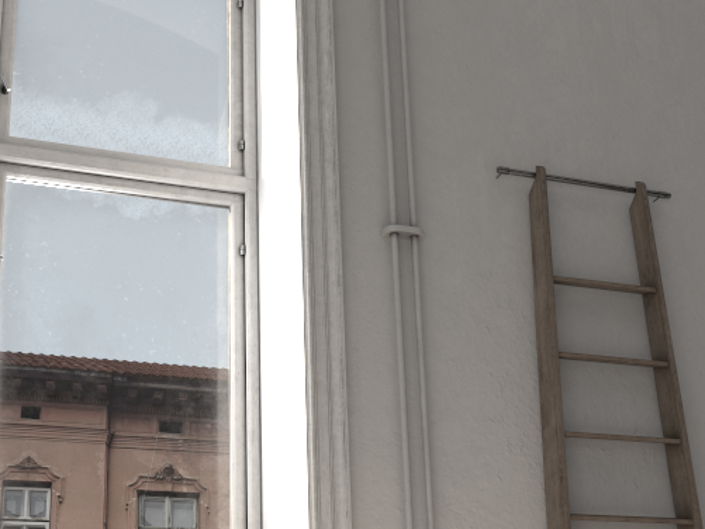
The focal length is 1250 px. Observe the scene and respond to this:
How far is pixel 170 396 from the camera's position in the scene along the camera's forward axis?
156 inches

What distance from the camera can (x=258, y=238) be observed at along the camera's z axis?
4.24 metres

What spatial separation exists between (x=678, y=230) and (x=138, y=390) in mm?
1904

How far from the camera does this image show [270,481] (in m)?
3.80

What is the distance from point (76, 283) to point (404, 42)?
51.5 inches

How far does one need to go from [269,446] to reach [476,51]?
4.96ft

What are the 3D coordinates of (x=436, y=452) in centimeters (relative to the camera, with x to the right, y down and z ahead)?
(25, 55, 363)

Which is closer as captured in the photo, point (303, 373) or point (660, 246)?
point (303, 373)

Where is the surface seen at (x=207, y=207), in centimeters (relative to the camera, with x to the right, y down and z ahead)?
(-49, -19, 427)

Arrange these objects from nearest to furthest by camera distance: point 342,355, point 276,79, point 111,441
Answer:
point 342,355, point 111,441, point 276,79

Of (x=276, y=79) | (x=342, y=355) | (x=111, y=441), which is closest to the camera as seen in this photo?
(x=342, y=355)

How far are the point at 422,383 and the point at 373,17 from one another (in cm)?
128

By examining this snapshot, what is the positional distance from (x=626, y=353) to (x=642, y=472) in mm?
394

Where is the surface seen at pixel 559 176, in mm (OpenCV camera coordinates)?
(680, -288, 4110)

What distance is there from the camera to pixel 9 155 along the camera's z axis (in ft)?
13.3

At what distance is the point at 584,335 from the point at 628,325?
0.18 metres

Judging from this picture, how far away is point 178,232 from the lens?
419 centimetres

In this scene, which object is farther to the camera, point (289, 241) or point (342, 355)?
point (289, 241)

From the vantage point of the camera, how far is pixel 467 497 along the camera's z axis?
3.61 m

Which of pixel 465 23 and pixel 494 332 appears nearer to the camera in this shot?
pixel 494 332

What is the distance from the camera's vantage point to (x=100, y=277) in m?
4.03

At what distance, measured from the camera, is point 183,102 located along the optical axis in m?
4.40

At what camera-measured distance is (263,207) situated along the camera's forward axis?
13.8 feet
